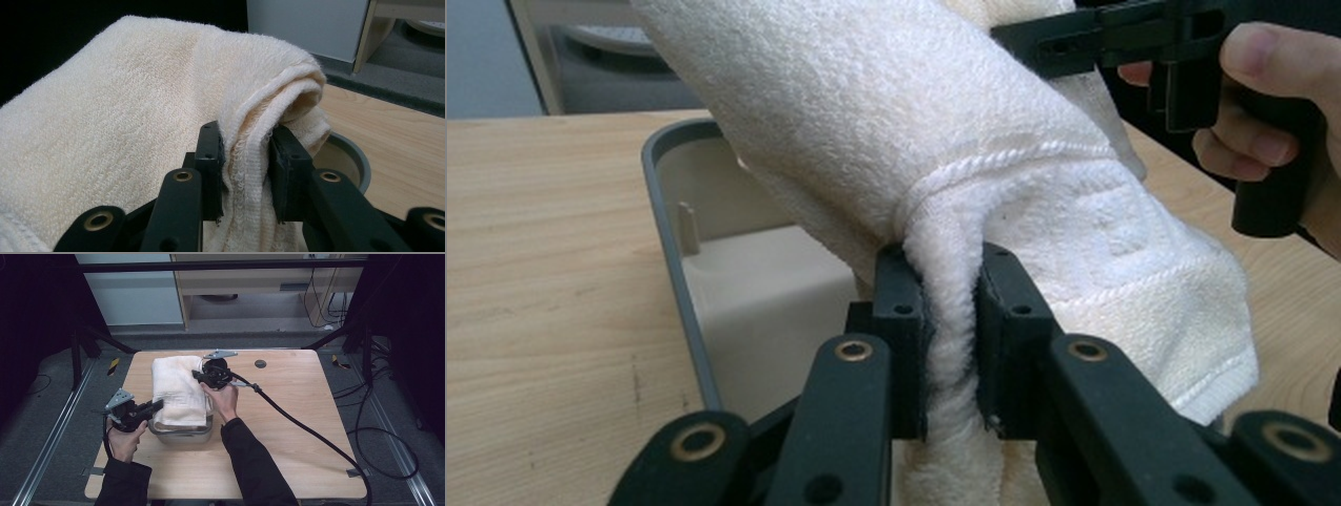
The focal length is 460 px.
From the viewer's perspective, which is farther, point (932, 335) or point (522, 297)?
point (522, 297)

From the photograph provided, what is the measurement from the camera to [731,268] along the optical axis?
0.300 meters

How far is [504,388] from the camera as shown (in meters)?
0.220

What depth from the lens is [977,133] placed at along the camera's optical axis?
98 mm

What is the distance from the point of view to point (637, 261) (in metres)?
0.293

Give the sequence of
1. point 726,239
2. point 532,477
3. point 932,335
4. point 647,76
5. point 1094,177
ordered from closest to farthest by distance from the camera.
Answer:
point 932,335 → point 1094,177 → point 532,477 → point 726,239 → point 647,76

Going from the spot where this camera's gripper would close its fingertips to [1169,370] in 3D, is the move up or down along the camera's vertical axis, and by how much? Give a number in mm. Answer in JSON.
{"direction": "down", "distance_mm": 23}

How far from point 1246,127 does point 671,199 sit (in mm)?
288

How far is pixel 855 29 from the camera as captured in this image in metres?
0.097

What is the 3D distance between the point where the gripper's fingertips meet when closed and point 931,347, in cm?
2.7

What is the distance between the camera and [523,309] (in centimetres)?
25.3

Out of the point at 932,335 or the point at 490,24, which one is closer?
the point at 932,335

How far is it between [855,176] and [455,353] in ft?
0.846

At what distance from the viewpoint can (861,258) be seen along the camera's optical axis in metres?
0.124

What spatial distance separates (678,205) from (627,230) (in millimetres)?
62

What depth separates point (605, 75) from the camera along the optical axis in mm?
1564

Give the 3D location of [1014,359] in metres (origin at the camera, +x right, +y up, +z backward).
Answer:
(0.021, -0.018, -0.078)

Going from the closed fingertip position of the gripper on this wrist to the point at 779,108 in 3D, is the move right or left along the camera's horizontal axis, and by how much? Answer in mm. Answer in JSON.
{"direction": "left", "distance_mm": 34}

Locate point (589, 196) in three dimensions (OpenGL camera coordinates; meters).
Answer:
(-0.218, 0.040, -0.325)

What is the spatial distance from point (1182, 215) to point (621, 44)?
179.2 cm

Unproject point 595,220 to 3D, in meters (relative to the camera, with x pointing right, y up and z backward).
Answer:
(-0.204, 0.023, -0.310)

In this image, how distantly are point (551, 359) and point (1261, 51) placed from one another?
0.333 metres

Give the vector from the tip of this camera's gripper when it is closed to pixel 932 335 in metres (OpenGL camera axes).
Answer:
(-0.002, -0.009, 0.024)

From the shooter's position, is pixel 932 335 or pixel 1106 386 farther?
pixel 932 335

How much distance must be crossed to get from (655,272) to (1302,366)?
47.8cm

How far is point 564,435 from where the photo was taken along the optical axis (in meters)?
0.211

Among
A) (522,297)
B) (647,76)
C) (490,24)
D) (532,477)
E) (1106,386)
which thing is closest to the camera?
(1106,386)
